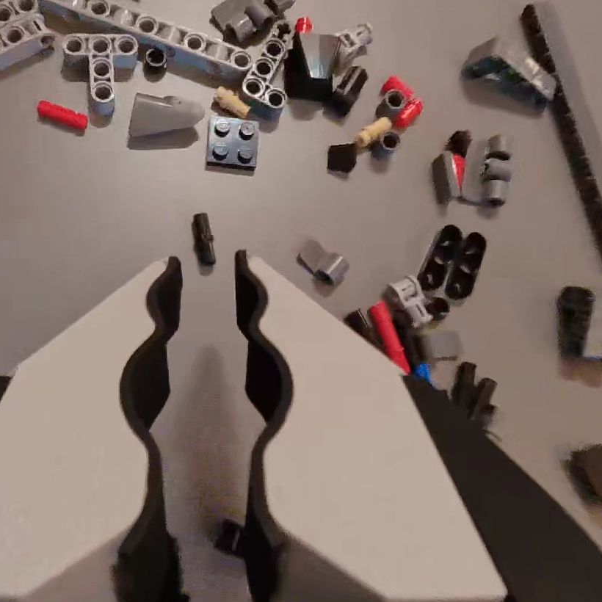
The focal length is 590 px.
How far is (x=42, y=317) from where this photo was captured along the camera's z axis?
16.4 cm

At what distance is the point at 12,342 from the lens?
0.160 meters

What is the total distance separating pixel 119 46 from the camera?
0.602 feet

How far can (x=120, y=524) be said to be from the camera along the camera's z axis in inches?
2.64

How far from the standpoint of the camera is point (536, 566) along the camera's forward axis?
0.233ft

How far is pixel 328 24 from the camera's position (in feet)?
0.702

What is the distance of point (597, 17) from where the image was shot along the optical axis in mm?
247

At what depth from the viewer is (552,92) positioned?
0.734 feet

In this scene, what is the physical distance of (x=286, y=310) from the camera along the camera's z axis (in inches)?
4.37
